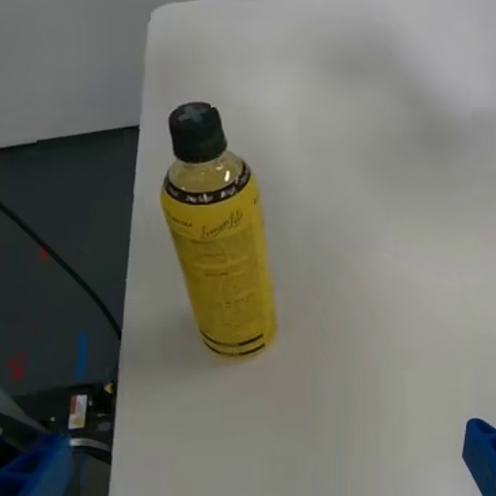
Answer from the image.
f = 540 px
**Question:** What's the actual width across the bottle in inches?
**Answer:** 2.3

